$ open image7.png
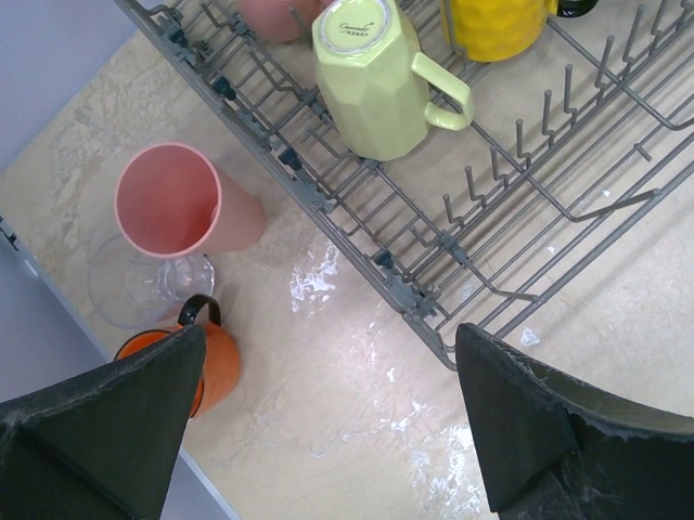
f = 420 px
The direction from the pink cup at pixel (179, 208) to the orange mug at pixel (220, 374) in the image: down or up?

down

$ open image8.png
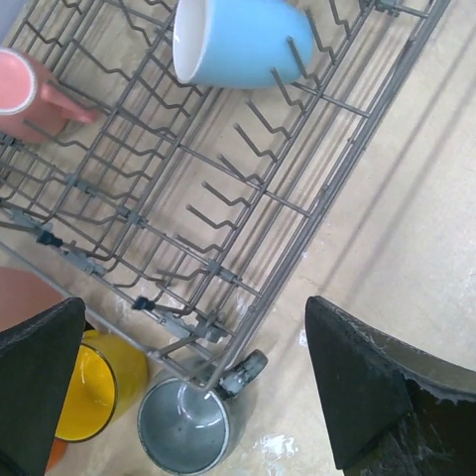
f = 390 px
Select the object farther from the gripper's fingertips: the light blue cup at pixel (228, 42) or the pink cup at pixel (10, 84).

pink cup

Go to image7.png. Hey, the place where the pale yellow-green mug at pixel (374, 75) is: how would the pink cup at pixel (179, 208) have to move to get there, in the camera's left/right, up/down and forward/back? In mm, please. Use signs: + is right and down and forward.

171, -73, -106

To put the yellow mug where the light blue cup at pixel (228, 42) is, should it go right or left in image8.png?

right

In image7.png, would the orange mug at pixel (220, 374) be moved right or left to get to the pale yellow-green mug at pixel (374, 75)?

right

